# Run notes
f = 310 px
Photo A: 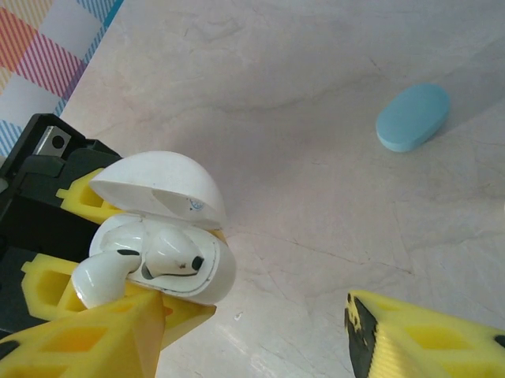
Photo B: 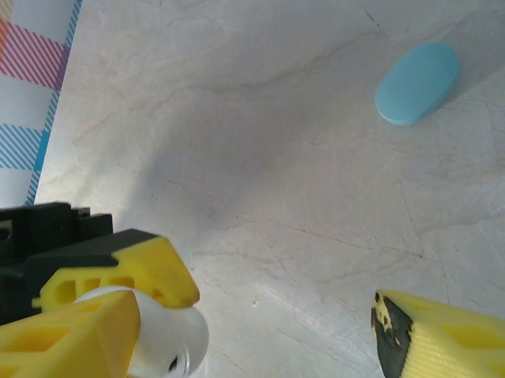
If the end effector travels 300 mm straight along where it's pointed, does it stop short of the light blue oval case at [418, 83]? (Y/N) N
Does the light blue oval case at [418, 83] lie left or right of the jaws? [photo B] right
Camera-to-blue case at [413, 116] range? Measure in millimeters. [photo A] 248 mm
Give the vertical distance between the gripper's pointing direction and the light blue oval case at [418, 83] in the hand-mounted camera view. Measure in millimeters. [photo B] up: 45 mm
